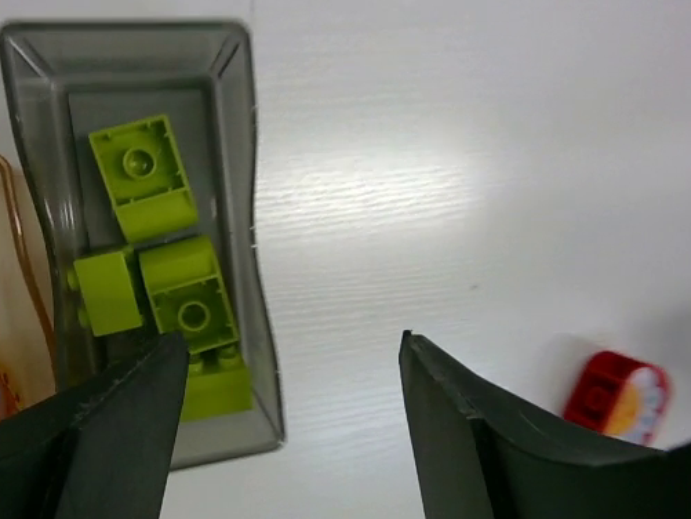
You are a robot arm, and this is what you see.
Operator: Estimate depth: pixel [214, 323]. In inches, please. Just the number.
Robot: 9.3
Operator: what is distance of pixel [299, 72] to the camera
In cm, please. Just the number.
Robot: 26.0
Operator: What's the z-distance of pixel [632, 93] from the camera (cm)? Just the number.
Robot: 32.6
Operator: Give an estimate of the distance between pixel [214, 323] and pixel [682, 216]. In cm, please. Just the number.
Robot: 29.9
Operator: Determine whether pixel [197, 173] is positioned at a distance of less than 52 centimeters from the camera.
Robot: Yes
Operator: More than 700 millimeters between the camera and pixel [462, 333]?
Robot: No
